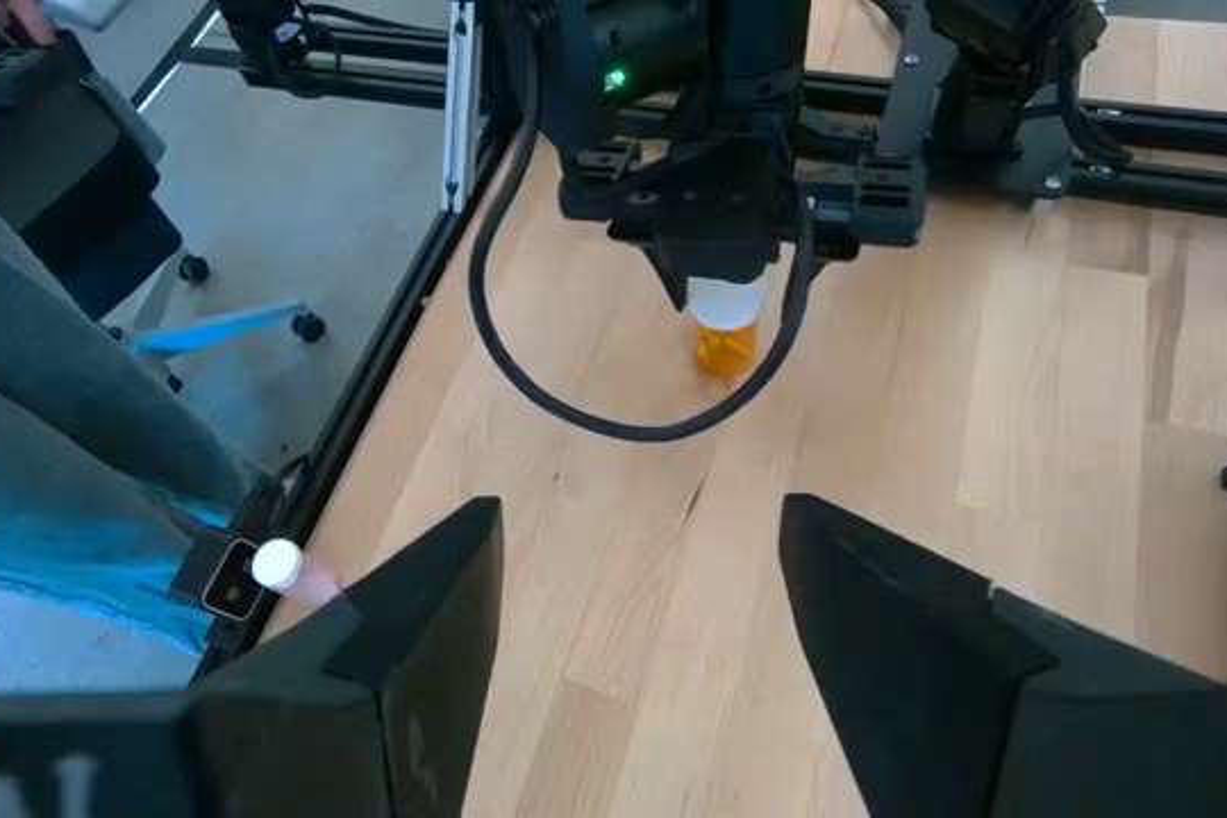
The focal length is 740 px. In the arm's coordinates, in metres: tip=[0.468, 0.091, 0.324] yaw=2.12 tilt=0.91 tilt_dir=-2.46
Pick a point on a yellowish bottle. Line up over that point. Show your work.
Yellowish bottle: at (728, 303)
Going straight down, the gripper lands at: (713, 747)
Error right in the picture ≈ 0.029 m
Error up in the picture ≈ 0.227 m
Picture right, in the arm's axes = (cos(yaw), sin(yaw)) = (cos(2.12), sin(2.12)) = (-0.522, 0.853)
Picture up, in the arm's axes = (-sin(yaw), cos(yaw)) = (-0.853, -0.522)
Move = error right × picture right + error up × picture up = 0.029 × (-0.522, 0.853) + 0.227 × (-0.853, -0.522) = (-0.209, -0.094) m
Goal = tip + move = (0.468, 0.091) + (-0.209, -0.094) = (0.259, -0.003) m
Distance to move = √((-0.209)² + (-0.094)²) = 0.229 m
Lined up before moving (within 0.02 m)? 0.229 ≥ 0.02, so no
